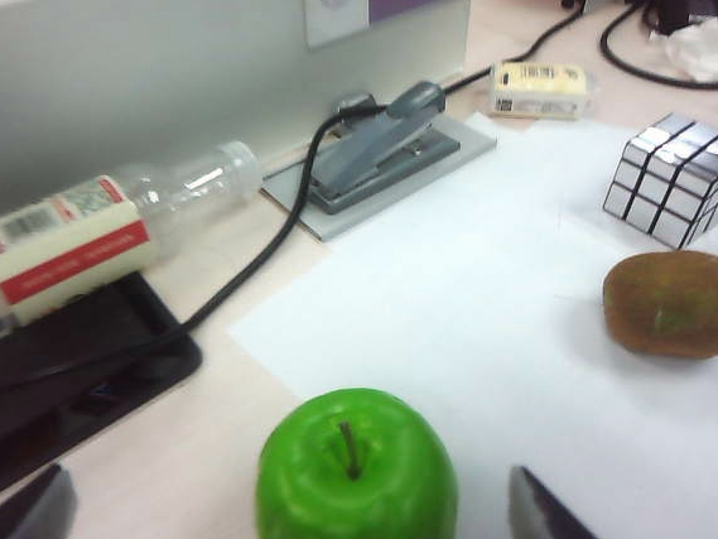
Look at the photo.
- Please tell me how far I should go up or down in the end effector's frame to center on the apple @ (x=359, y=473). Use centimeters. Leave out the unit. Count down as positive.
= 9.4
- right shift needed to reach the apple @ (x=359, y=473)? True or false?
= true
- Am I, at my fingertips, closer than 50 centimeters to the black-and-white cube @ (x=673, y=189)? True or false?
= true
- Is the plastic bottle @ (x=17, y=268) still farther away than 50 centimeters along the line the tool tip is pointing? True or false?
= false
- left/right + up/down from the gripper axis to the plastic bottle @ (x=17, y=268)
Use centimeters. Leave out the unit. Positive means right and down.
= [-17.0, 8.4]
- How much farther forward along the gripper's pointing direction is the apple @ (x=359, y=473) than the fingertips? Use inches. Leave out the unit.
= 3.1
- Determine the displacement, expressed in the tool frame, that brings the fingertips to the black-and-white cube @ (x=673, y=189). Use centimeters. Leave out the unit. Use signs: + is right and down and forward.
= [21.4, 6.6, 27.0]
